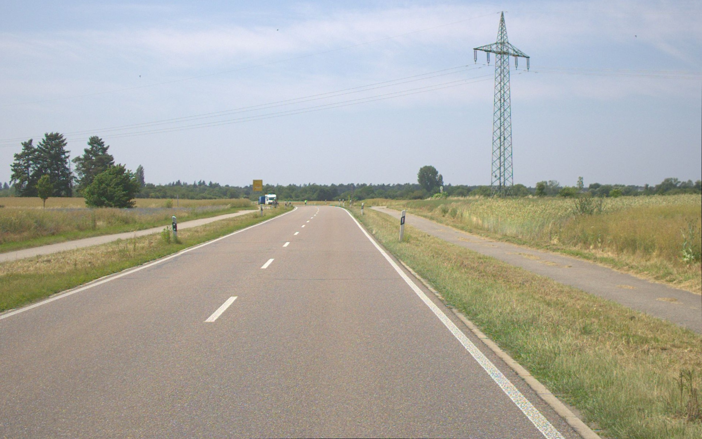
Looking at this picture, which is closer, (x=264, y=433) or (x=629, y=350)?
(x=264, y=433)

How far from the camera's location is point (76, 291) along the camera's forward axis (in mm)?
20200

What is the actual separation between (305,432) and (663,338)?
7722 mm

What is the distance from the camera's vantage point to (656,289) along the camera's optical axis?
2482 centimetres

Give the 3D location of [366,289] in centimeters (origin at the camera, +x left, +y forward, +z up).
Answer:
(-30, 2032, -120)

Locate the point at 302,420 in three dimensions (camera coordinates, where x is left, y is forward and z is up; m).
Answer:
(0.32, 8.50, -1.38)

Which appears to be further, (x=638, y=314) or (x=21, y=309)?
(x=638, y=314)

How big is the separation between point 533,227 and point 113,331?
42.1 meters

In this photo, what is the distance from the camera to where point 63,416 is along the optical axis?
8.66 metres

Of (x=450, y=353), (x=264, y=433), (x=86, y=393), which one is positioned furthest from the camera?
(x=450, y=353)

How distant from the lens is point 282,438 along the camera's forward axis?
781 cm

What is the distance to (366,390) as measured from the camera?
990 cm

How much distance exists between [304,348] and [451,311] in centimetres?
469

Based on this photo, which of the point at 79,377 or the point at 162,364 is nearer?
the point at 79,377

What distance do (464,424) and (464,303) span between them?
9.85 metres

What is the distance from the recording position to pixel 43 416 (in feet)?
28.6

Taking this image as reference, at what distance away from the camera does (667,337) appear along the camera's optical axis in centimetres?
1500

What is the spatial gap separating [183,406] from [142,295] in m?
10.4

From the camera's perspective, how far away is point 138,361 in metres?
11.4

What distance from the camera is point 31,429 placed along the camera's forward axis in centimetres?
822

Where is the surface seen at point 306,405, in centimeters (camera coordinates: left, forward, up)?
(31, 920, -139)

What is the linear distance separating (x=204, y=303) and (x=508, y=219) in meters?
45.9

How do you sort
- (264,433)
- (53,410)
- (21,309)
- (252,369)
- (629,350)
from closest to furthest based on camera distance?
1. (264,433)
2. (53,410)
3. (252,369)
4. (629,350)
5. (21,309)
